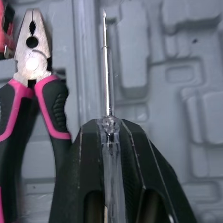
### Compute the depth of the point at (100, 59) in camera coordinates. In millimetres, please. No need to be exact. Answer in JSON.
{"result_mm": 125}

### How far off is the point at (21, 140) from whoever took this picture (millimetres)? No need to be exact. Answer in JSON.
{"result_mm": 123}

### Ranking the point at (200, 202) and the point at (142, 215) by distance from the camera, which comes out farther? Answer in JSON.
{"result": "point at (200, 202)"}

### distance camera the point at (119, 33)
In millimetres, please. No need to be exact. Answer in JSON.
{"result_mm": 132}

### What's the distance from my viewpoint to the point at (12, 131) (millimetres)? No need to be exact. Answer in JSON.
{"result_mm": 114}

